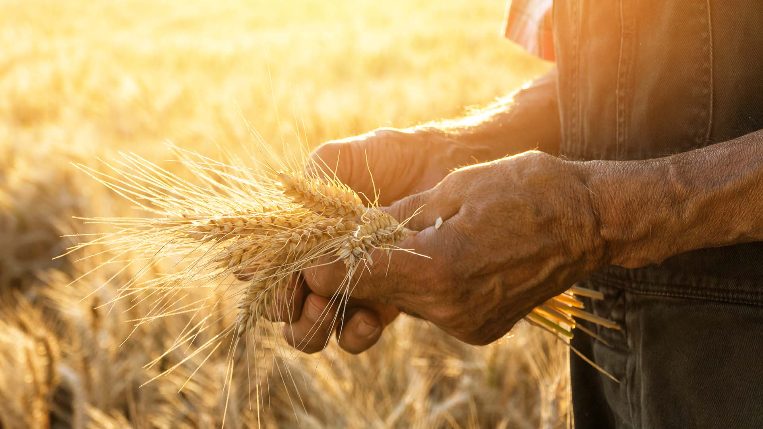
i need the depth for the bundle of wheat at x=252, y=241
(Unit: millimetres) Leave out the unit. 491
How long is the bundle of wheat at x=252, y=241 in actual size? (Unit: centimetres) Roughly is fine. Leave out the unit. 34
